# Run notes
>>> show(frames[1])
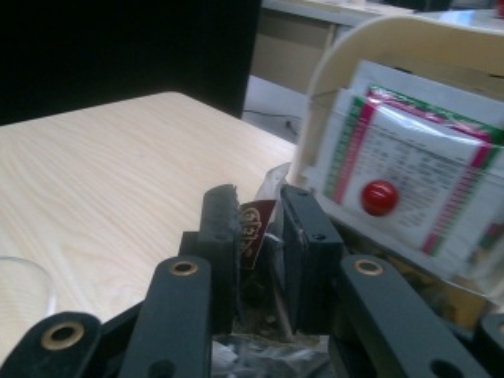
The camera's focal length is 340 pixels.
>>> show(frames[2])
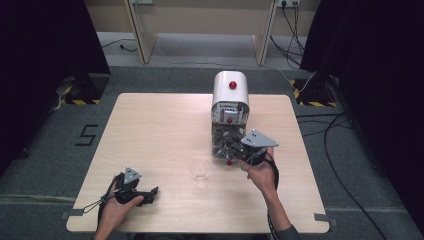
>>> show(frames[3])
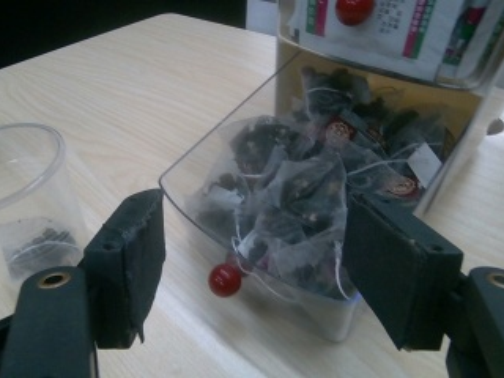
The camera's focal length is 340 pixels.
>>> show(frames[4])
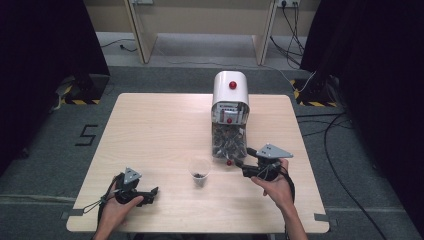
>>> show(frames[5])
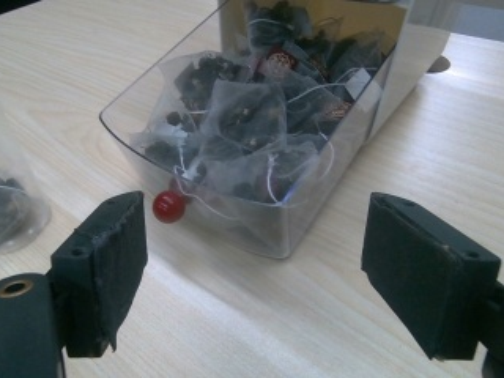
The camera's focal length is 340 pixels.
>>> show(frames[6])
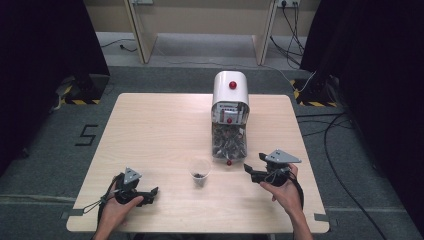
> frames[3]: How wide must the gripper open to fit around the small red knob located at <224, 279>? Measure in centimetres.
Looks like 1.7 centimetres.
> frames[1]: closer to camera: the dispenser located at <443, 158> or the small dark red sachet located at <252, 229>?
The small dark red sachet is closer to the camera.
